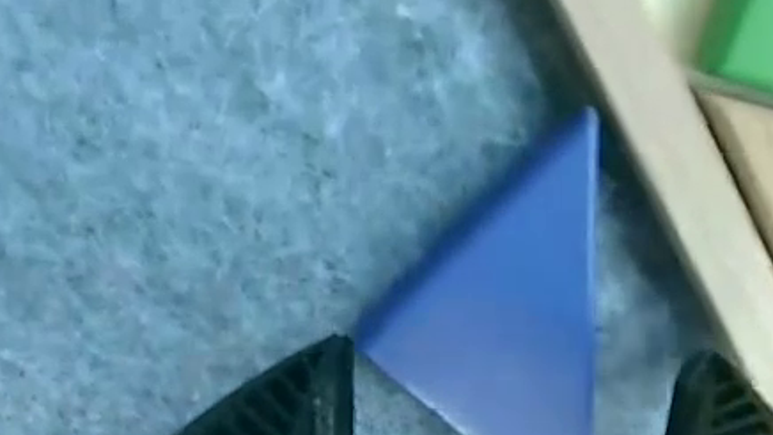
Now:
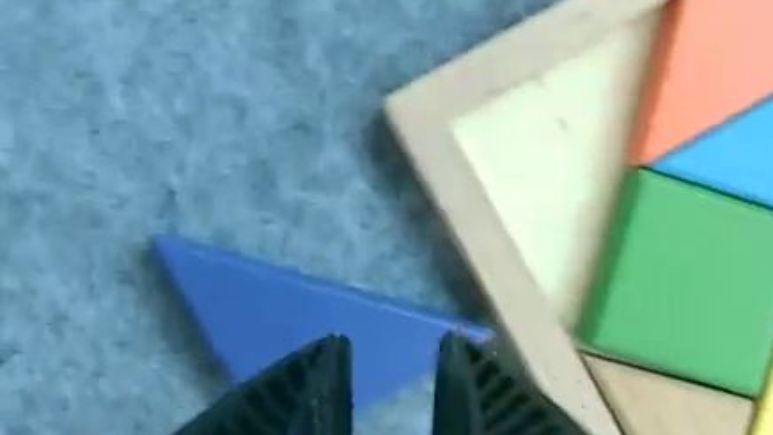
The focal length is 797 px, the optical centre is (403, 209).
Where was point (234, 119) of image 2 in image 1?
out of view
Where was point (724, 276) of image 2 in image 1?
out of view
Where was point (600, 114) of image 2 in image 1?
out of view
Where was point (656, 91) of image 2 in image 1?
out of view
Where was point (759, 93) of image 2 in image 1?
out of view
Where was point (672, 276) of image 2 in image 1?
out of view
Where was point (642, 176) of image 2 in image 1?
out of view
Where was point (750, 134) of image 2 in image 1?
out of view
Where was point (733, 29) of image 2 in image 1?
out of view
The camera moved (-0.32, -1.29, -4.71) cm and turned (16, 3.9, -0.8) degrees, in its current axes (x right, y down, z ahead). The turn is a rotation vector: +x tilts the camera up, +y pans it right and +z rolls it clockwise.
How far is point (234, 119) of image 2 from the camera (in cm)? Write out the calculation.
Same point in image 1: out of view, so can't triangulate
Depth: about 15.4 cm
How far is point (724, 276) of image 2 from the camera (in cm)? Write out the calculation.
Same point in image 1: out of view, so can't triangulate
Depth: about 15.1 cm
